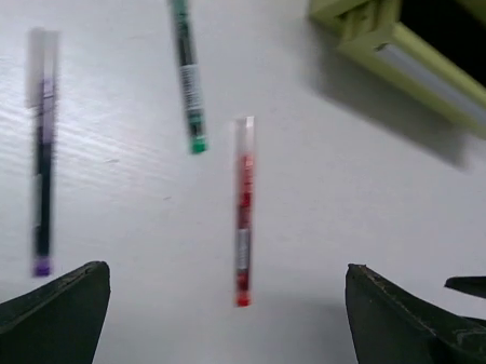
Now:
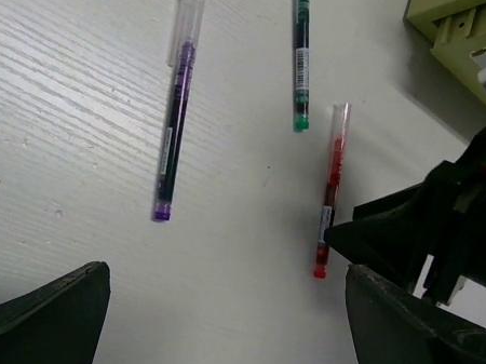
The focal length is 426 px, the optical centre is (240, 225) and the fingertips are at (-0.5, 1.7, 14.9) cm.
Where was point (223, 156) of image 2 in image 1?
[108, 194]
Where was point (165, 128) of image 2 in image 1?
[33, 175]
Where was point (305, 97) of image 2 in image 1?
[199, 117]
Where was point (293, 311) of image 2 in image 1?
[219, 345]
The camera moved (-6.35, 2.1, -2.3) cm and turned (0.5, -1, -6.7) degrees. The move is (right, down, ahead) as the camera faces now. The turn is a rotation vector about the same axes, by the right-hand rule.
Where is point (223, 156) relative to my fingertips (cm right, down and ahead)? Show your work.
In image 1: (108, 194)
Lens distortion: small
Without the rotation = (108, 194) rotated by (-0.5, 1, 6.7) degrees = (120, 183)
Shift in x = 120 - 223 = -103 px
Pixels from centre = 120 - 240 = -120 px
Depth = (focal length * move right - pixels from centre * move ahead) / shift = (426 * (-6.35) - (-120) * (-2.3)) / (-103) = (-2705.1 - 276) / (-103) = -2981.1 / (-103) = 28.9 cm
Right of the camera = (x - centre x) * depth / focal length = (223 - 240) * 28.9 / 426 = -1.2 cm
Down from the camera = (y - centre y) * depth / focal length = (156 - 225) * 28.9 / 426 = -4.7 cm
Offset = (right, down, depth) - fingertips = (-1.2, -4.7, 28.9) - (-0.5, 1.7, 14.9) = (-0.7, -6.4, 14.0) cm
Is that point where the fingertips would close? no
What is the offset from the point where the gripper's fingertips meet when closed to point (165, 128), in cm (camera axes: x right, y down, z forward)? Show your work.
In image 1: (33, 175)
Lens distortion: small
Without the rotation = (33, 175) rotated by (-0.5, 1, 6.7) degrees = (49, 156)
Shift in x = 49 - 165 = -116 px
Pixels from centre = 49 - 240 = -191 px
Depth = (focal length * move right - pixels from centre * move ahead) / shift = (426 * (-6.35) - (-191) * (-2.3)) / (-116) = (-2705.1 - 439.3) / (-116) = -3144.4 / (-116) = 27.1 cm
Right of the camera = (x - centre x) * depth / focal length = (165 - 240) * 27.1 / 426 = -4.8 cm
Down from the camera = (y - centre y) * depth / focal length = (128 - 225) * 27.1 / 426 = -6.2 cm
Offset = (right, down, depth) - fingertips = (-4.8, -6.2, 27.1) - (-0.5, 1.7, 14.9) = (-4.3, -7.9, 12.2) cm
Is that point where the fingertips would close? no
